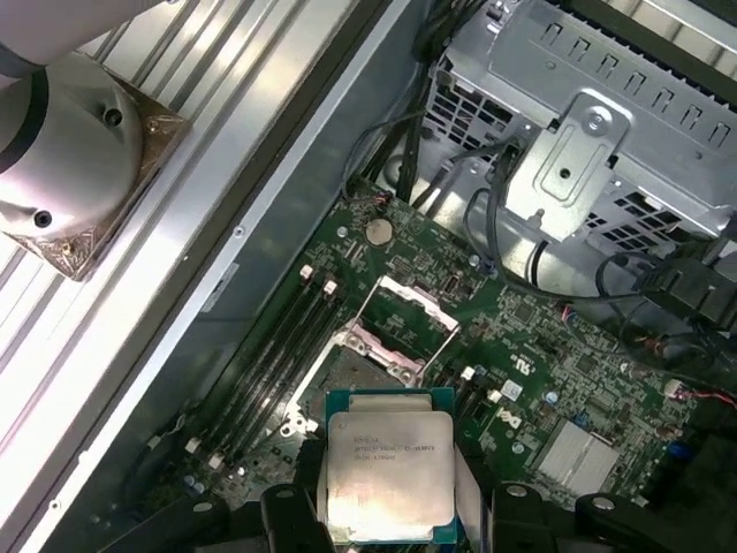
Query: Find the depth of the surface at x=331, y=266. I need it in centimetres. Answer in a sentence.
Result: The depth is 34.4 centimetres.
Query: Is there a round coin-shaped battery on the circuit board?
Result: Yes, there is.
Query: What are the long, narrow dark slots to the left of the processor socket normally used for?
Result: They normally hold a computer's memory modules.
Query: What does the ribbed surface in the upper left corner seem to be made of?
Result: It seems to be made of silvery metal, probably aluminium.
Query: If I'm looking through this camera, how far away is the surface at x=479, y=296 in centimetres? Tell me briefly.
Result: 34.0 centimetres, roughly.
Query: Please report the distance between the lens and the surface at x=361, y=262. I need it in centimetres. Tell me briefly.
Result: Around 34.3 centimetres.
